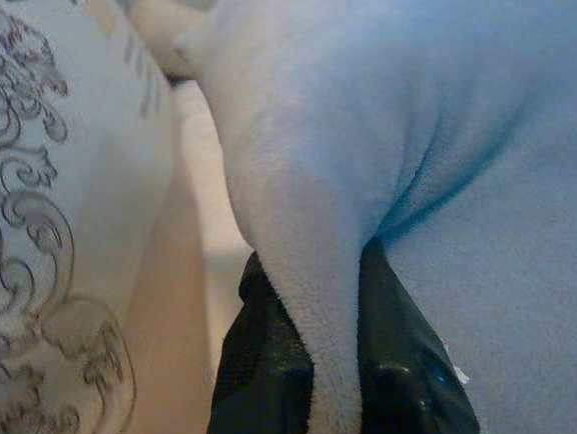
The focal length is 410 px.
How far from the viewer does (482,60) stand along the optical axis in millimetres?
108

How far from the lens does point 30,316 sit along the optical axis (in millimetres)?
146

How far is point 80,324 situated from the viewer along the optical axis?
0.169m

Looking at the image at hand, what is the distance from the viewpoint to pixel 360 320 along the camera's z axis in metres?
0.062

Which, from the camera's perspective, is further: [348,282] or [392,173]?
[392,173]

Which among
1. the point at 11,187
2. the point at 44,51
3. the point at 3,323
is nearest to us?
the point at 3,323

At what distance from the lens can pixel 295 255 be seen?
2.45 inches

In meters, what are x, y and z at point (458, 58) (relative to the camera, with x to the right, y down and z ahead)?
(0.043, -0.040, 0.105)

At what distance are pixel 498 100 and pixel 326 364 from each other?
3.33 inches

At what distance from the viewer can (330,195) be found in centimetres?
6.7

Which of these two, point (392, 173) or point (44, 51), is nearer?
point (392, 173)

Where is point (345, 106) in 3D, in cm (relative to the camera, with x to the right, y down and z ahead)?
(1.2, -2.2, 8.3)

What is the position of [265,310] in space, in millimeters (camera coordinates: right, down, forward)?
(-4, 14, 62)

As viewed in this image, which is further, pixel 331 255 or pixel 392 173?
pixel 392 173

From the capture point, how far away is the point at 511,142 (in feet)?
0.348

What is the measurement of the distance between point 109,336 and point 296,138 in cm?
16.2

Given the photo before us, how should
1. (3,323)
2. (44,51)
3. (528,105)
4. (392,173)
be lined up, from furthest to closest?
(44,51) > (3,323) > (528,105) > (392,173)

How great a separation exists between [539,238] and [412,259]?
0.099 feet

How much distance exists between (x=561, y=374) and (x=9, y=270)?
16.7 centimetres

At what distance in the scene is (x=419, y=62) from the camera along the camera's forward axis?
9.8cm

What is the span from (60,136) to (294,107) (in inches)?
6.99

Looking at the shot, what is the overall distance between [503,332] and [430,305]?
2.0 cm

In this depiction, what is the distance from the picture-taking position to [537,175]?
10.4 centimetres
